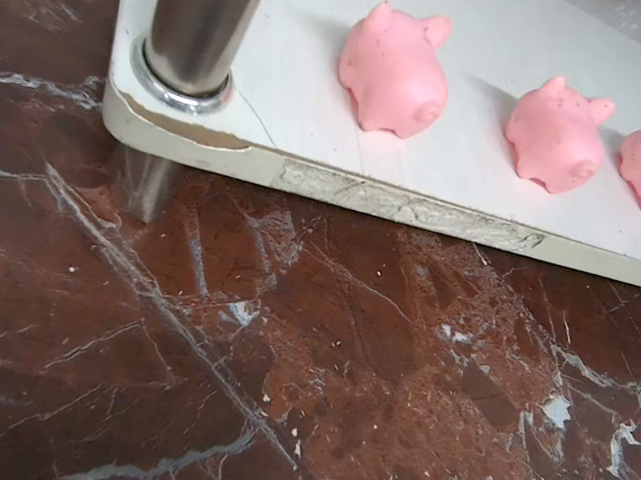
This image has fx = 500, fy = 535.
**Question:** Before I do anything, I need to know how wide the pale pink pig-shaped toy seen at (x=389, y=68) is. Use m. Return JSON.
**Answer:** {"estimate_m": 0.036}

